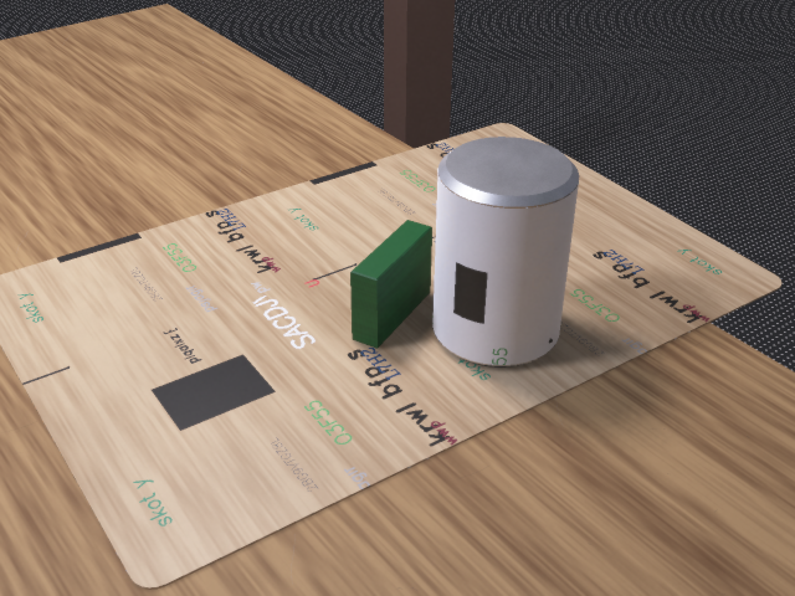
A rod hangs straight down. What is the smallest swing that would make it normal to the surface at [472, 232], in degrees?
Around 90 deg.
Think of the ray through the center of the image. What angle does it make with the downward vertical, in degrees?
Around 55 deg.
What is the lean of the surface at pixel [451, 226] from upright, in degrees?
Around 0 deg.
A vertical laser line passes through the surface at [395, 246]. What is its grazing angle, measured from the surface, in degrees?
Around 90 deg.
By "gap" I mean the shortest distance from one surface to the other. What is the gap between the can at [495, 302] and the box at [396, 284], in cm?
Around 1.4 cm.
